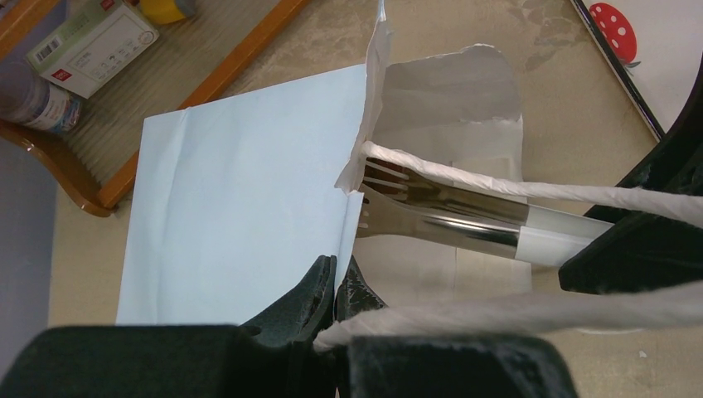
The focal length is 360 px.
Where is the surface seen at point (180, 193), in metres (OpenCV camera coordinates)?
(-0.124, -0.006, 0.251)

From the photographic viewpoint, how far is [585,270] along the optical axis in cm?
17.9

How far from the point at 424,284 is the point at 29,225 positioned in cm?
44.6

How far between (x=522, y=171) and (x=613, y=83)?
11.9 cm

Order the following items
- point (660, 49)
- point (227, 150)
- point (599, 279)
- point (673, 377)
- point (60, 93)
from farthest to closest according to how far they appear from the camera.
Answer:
1. point (60, 93)
2. point (660, 49)
3. point (673, 377)
4. point (227, 150)
5. point (599, 279)

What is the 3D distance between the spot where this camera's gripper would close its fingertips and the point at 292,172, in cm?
7.6

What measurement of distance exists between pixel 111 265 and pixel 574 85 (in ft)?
1.671

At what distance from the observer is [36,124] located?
14.43 inches

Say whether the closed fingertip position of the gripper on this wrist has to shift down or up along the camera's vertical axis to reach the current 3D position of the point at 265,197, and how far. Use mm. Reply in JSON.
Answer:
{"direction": "up", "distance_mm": 27}

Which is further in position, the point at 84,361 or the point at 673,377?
the point at 673,377

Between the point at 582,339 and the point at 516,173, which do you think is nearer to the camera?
the point at 516,173

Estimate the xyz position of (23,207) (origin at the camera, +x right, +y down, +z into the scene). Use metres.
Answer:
(-0.376, 0.006, 0.399)

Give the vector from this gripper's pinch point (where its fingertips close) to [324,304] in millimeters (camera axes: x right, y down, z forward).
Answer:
(-1, 2, -57)

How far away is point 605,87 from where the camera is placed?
1.087ft

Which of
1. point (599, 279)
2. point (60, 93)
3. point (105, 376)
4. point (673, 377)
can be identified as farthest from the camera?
point (60, 93)

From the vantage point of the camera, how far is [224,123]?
251mm

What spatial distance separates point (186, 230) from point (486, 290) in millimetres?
219

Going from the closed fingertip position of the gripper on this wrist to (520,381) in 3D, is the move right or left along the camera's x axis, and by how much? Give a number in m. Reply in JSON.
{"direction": "right", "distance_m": 0.021}

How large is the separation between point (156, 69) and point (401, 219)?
362 mm

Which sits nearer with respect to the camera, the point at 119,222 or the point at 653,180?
the point at 653,180

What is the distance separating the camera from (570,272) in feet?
0.604

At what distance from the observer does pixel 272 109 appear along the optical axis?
0.758ft

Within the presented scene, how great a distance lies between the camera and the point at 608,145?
323 millimetres

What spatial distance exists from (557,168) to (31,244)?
569 mm

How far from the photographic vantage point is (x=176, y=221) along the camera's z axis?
24.5 centimetres

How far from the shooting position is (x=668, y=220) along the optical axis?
14.8 cm

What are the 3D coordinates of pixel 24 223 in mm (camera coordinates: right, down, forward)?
(-375, 23, 399)
